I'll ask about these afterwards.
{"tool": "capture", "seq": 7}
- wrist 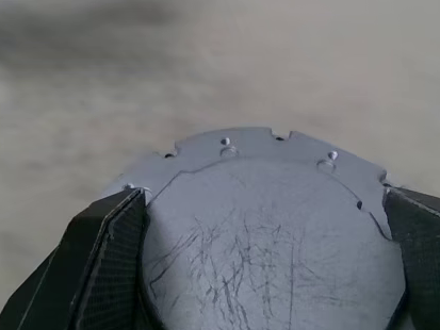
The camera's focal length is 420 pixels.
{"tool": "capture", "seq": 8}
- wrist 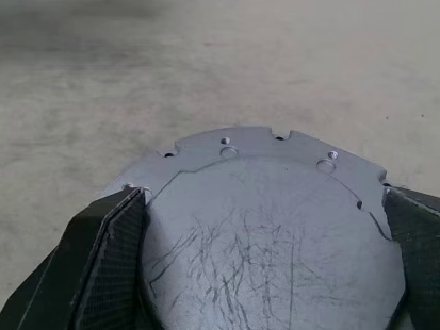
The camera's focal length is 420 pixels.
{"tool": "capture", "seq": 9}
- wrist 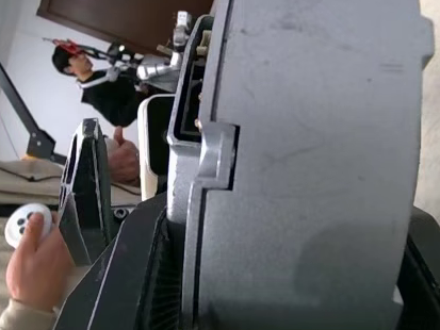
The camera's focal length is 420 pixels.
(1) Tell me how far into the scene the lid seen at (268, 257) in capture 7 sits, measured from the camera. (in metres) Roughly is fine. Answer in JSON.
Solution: {"value_m": 0.09}
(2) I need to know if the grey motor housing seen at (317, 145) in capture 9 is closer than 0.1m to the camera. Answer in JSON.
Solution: {"value": true}
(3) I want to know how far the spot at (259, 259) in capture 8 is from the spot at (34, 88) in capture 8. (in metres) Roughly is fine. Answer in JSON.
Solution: {"value_m": 0.14}
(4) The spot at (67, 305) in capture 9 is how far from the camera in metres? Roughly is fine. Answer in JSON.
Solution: {"value_m": 0.06}
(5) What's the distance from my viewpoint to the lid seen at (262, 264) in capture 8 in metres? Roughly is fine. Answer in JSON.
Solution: {"value_m": 0.09}
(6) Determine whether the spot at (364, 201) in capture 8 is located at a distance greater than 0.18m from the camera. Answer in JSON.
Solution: {"value": false}
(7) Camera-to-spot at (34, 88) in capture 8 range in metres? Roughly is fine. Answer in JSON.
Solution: {"value_m": 0.18}
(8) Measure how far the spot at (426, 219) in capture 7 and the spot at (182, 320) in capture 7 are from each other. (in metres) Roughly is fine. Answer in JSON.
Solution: {"value_m": 0.05}
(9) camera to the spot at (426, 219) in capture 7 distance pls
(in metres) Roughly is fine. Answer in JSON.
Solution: {"value_m": 0.08}
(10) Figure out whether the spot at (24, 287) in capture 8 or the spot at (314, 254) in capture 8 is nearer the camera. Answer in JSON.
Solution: {"value": "spot at (24, 287) in capture 8"}
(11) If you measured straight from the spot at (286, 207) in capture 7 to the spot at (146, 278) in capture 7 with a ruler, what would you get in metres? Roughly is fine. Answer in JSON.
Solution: {"value_m": 0.04}
